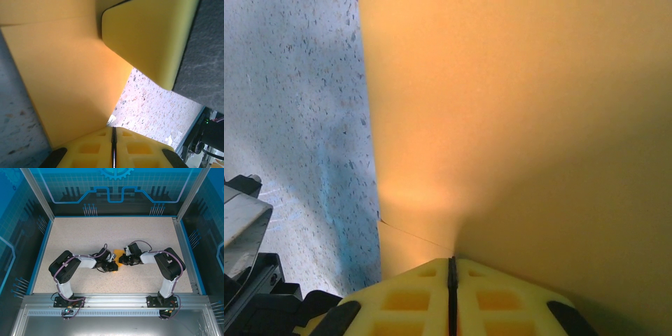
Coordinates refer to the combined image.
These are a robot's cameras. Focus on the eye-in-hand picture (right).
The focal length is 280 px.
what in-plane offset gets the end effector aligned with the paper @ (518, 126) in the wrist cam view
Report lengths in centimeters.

Right: 1.6 centimeters and up: 5.2 centimeters.

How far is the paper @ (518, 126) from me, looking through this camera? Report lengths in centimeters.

6.9 centimeters.

